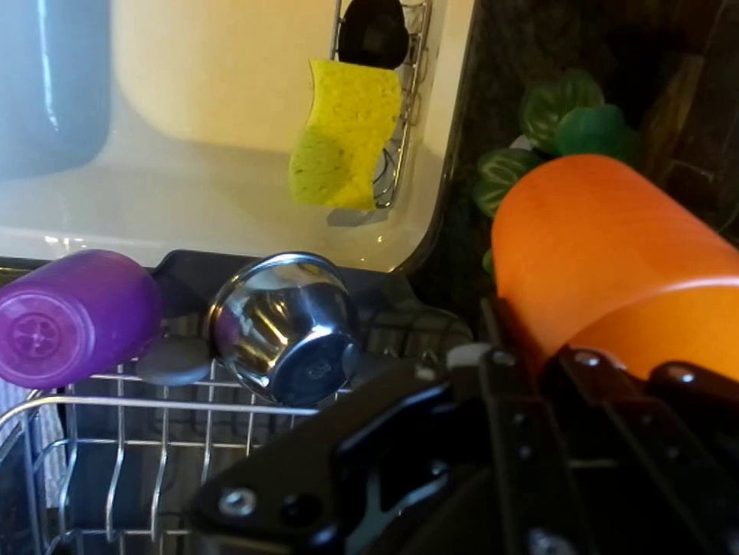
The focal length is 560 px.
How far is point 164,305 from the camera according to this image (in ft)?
1.281

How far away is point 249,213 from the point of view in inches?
20.59

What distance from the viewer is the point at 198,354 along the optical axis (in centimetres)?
34.2

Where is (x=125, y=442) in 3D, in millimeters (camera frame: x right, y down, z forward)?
(-179, 121, 430)

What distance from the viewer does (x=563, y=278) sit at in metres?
0.136

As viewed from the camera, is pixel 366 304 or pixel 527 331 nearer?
pixel 527 331

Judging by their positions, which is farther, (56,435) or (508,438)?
(56,435)

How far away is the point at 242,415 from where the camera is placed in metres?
0.438

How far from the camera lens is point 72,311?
29.3cm

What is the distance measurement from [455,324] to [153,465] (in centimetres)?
25.5

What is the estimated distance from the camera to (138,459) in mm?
441

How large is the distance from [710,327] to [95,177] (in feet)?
1.743

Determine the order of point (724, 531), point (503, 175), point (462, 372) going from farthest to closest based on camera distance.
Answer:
point (503, 175), point (462, 372), point (724, 531)

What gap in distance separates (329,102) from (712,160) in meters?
0.279

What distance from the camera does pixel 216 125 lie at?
0.591 m

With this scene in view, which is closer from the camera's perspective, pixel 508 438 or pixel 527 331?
pixel 508 438

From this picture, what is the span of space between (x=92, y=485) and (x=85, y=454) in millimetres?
28

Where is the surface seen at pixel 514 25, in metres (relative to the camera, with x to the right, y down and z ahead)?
(0.102, -0.177, 0.393)

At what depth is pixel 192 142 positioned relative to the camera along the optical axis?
59.3 centimetres

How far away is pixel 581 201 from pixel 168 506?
429 mm

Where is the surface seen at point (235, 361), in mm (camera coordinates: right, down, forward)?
(-77, 49, 333)

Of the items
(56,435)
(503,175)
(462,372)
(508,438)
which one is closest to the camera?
(508,438)

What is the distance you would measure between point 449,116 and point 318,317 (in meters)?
0.200
